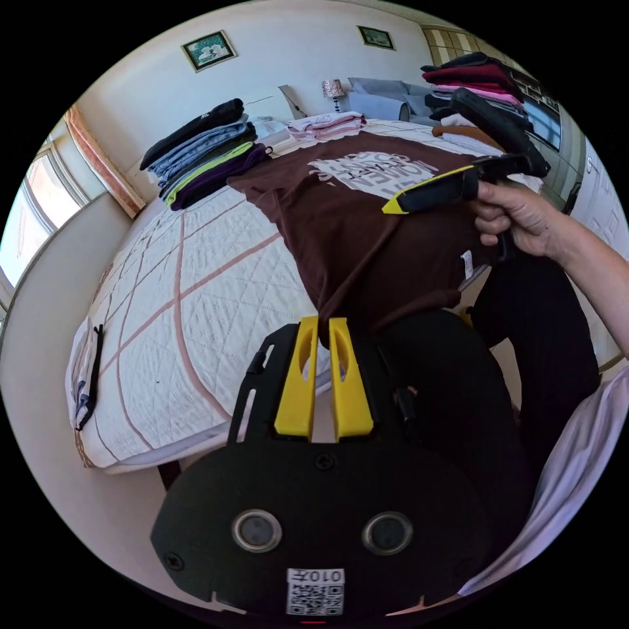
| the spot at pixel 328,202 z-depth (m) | 0.252 |
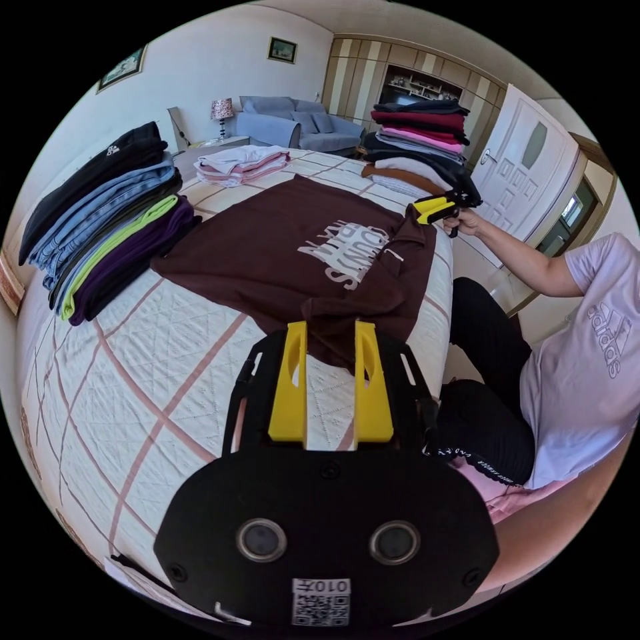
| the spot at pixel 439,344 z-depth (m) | 0.325 |
